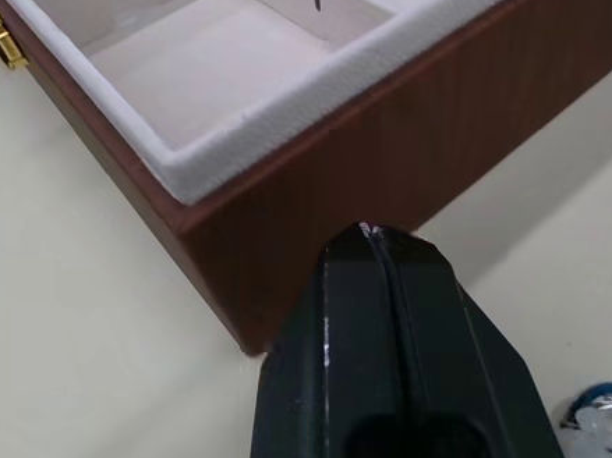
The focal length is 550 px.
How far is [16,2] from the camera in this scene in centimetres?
12.5

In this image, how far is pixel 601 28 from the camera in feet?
0.441

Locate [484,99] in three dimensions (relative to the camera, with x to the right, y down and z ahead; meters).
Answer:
(0.039, -0.029, 0.117)

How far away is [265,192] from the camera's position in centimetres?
9.1

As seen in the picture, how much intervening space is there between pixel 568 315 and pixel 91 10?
186 mm

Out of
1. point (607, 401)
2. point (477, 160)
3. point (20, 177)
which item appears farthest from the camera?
point (20, 177)

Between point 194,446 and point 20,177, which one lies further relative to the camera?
point 20,177

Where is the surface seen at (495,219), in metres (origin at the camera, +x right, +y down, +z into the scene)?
(0.048, -0.002, 0.135)

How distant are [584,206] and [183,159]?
0.102 metres

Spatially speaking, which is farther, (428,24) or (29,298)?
(29,298)

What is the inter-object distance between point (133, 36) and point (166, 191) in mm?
137

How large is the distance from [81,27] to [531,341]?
0.184 meters

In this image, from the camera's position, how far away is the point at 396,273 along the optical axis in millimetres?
80

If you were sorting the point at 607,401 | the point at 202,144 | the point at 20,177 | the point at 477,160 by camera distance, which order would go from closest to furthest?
the point at 202,144 < the point at 607,401 < the point at 477,160 < the point at 20,177

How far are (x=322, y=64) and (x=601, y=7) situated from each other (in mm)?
85

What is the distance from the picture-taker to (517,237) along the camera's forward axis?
13.1 cm

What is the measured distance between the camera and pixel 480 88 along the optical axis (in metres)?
0.113

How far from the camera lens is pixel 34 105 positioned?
0.195 m

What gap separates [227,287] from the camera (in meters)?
0.100

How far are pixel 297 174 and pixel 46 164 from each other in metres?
0.116

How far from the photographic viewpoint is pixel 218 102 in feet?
0.556

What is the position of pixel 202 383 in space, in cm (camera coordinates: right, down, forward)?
(-2.3, 3.4, 12.3)

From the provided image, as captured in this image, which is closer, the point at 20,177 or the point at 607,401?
the point at 607,401
